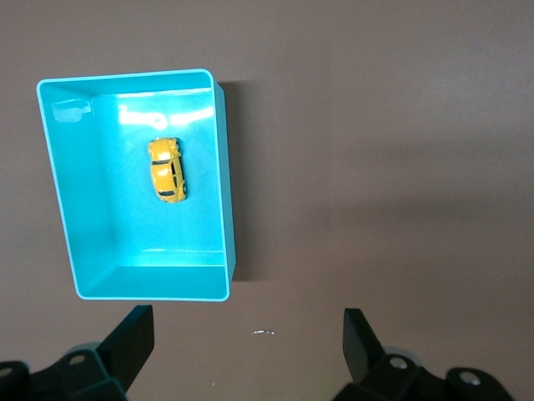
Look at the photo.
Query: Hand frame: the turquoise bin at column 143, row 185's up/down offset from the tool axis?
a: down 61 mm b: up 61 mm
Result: b
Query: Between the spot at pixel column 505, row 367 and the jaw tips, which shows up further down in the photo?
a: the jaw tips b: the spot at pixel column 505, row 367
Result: b
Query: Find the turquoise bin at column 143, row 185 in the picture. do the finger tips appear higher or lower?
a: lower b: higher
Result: a
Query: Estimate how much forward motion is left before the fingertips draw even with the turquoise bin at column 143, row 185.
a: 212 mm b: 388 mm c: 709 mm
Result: b
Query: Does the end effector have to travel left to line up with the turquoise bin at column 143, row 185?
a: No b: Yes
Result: b
